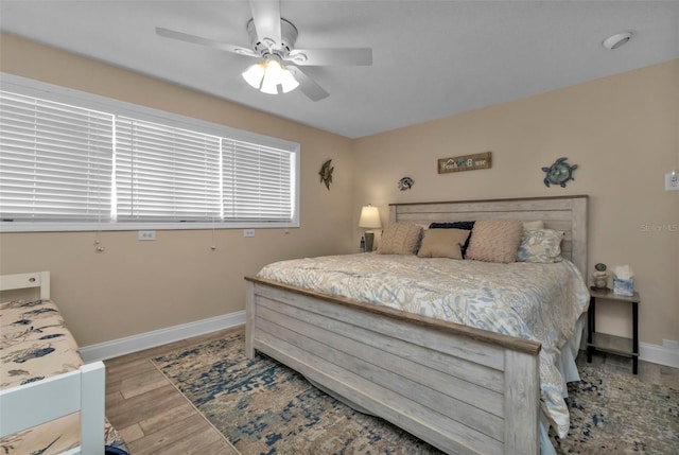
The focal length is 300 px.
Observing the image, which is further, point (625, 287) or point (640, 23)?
point (625, 287)

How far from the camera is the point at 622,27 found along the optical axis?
2.05m

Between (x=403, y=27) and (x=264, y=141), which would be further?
(x=264, y=141)

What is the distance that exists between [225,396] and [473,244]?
2423mm

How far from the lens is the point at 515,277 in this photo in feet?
6.44

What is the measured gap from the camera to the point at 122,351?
268 cm

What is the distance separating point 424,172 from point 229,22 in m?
2.83

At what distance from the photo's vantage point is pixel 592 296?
2564 mm

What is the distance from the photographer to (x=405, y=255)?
329 centimetres

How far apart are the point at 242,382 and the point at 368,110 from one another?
10.1 feet

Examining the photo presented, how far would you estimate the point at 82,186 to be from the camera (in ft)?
8.20

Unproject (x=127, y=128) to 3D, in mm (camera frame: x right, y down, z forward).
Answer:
(-1901, -886, 2721)

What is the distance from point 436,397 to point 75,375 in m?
1.43

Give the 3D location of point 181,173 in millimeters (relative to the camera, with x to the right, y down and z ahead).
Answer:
(-1599, -549, 3074)

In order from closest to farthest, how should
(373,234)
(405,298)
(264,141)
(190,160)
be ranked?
(405,298), (190,160), (264,141), (373,234)

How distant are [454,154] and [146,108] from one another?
3350 mm

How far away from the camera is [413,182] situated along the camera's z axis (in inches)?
163

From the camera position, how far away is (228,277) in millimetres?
3414

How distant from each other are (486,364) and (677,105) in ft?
9.51

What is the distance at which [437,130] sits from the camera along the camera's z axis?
12.8 feet

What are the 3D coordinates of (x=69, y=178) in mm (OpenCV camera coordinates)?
(-2173, -393, 2438)

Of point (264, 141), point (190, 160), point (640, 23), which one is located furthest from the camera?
point (264, 141)

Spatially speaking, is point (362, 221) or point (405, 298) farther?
point (362, 221)
